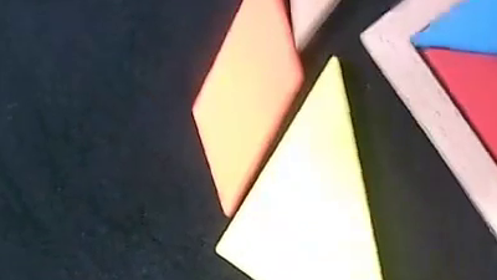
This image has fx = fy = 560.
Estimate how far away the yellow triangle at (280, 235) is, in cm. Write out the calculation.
Physical span ≈ 5.0 cm
Edge pixels: (216, 248), (371, 217)
Span in pixels = √((371 - 216)² + (248 - 217)²) = 158 px
Depth = focal length · physical span / span in pixels = 560 · 5.0 / 158 = 17.7 cm
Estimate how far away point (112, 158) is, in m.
0.18
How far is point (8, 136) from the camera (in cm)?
18.9
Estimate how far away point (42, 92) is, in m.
0.18
